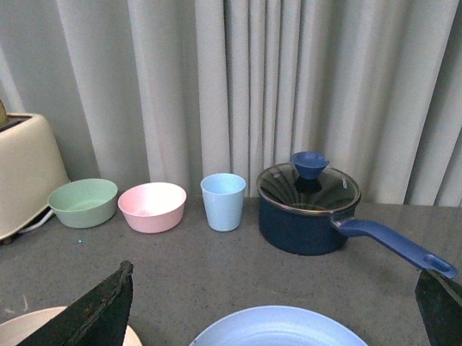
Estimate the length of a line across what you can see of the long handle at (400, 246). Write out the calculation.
True size ≈ 16.5 cm
Edge pixels: (341, 220), (457, 271)
Apparent size = √((457 − 341)² + (271 − 220)²) = 127 px
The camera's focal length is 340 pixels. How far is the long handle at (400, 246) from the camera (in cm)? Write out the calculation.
Distance = focal length × true size ÷ apparent size = 340 × 16.5 ÷ 127 = 44.2 cm
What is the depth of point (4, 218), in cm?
54.6
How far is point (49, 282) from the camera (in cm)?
48.7
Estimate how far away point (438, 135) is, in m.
0.60
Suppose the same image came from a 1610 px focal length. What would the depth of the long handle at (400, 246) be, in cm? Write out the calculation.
Distance = focal length × true size ÷ apparent size = 1610 × 16.5 ÷ 127 = 209.2 cm
